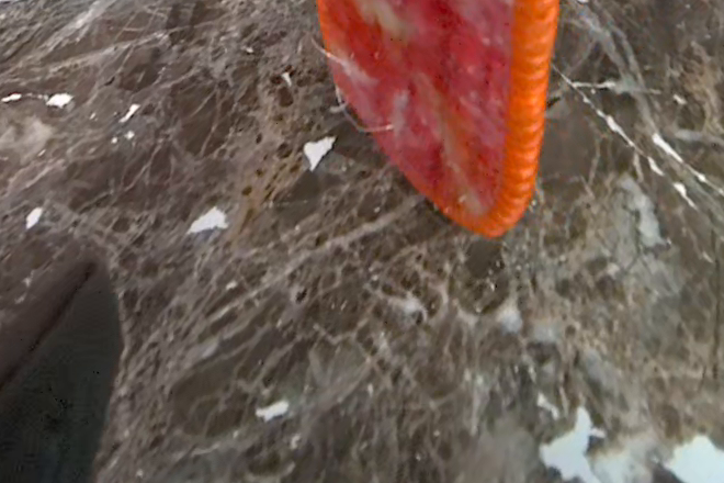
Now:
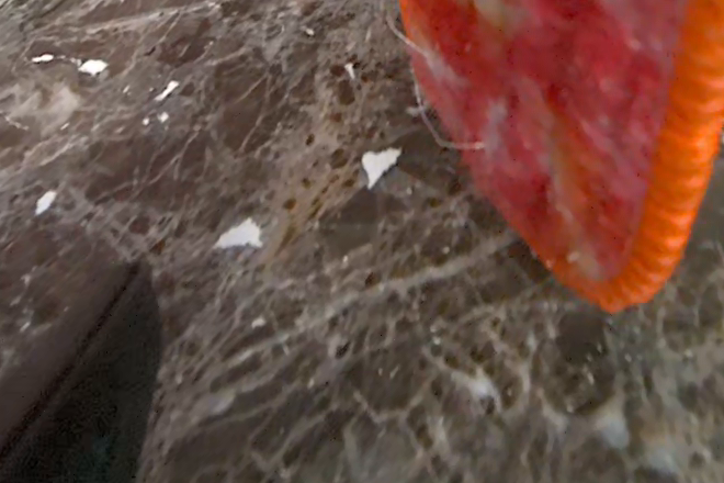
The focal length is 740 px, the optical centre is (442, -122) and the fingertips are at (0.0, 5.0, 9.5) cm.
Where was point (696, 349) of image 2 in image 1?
[567, 254]
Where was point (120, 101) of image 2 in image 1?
[88, 126]
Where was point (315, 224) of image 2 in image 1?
[270, 204]
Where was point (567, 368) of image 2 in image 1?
[475, 281]
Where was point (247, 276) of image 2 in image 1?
[218, 252]
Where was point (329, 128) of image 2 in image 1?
[274, 127]
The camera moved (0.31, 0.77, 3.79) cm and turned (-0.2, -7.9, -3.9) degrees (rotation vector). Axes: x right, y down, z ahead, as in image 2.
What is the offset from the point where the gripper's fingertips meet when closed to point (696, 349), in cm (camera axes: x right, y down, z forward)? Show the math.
In image 1: (567, 254)
Lens distortion: small
Without the rotation = (567, 254) rotated by (0.2, 7.9, 3.9) degrees = (648, 274)
Disparity in y = 274 - 349 = -75 px
Pixels from centre = 274 - (-122) = 396 px
Depth = (focal length * move down - pixels from centre * move ahead) / disparity = (740 * 0.77 - 396 * 3.79) / (-75) = (569.8 - 1500.84) / (-75) = -931.04 / (-75) = 12.4 cm
Right of the camera: about 4.3 cm
Down from the camera: about 7.4 cm
From the fingertips = (right, down, depth) - fingertips = (4.3, 7.4, 12.4) - (0.0, 5.0, 9.5) = (4.3, 2.4, 2.9) cm
Between the fingers? no
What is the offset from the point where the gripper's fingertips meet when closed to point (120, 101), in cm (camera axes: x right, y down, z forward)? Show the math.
In image 1: (88, 126)
Lens distortion: small
Without the rotation = (88, 126) rotated by (0.2, 7.9, 3.9) degrees = (192, 90)
Disparity in x = 192 - 120 = 72 px
Pixels from centre = 192 - 442 = -250 px
Depth = (focal length * move right - pixels from centre * move ahead) / disparity = (740 * 0.31 - (-250) * 3.79) / 72 = (229.4 - (-947.5)) / 72 = 1176.9 / 72 = 16.3 cm
Right of the camera: about -7.1 cm
Down from the camera: about 4.6 cm
From the fingertips = (right, down, depth) - fingertips = (-7.1, 4.6, 16.3) - (0.0, 5.0, 9.5) = (-7.1, -0.4, 6.8) cm
Between the fingers? no
